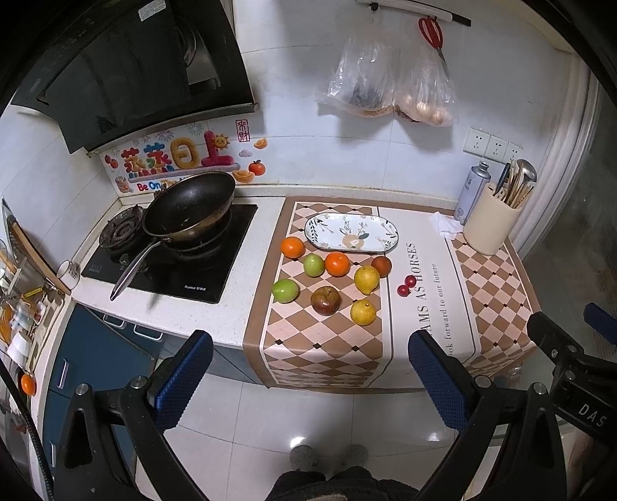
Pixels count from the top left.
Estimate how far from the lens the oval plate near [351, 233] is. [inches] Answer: 27.6
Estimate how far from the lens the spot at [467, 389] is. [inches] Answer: 2.5
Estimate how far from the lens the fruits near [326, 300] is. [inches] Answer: 19.9
